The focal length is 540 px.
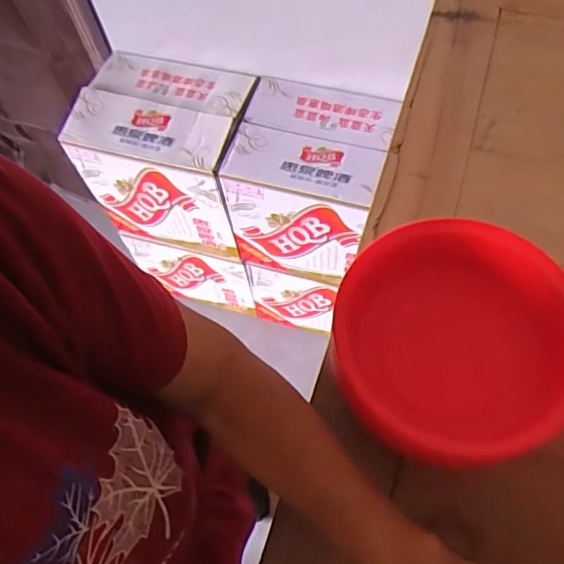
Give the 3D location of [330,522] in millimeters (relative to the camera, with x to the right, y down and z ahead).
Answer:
(30, 150, 338)

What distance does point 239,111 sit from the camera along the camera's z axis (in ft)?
3.077

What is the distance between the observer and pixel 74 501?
0.884ft

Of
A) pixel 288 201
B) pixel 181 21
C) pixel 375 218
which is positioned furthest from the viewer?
pixel 181 21

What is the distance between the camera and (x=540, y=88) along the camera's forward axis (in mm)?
566

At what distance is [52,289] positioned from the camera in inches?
10.04

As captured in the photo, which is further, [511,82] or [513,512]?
[511,82]

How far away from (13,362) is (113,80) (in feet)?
2.921

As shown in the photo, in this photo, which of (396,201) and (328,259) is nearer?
(396,201)

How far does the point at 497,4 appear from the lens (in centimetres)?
65.0

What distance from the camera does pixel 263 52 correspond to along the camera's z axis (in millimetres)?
1089

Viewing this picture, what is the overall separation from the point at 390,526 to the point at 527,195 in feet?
1.169

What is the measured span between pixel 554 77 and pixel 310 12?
0.502 metres

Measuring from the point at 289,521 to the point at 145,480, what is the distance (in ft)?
0.394

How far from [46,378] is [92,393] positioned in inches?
1.27

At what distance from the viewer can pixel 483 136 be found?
0.571 meters

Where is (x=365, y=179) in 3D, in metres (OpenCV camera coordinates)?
(0.131, -0.162, 0.858)

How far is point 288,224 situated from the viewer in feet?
3.150

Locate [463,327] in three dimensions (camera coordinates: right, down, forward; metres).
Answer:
(0.139, 0.035, 0.413)

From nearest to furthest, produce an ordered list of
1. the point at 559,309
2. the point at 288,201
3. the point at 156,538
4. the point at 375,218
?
the point at 156,538
the point at 559,309
the point at 375,218
the point at 288,201

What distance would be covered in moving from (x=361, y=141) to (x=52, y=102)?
28.35 inches

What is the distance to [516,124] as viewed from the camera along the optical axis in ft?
1.856

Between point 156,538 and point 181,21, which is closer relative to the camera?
point 156,538
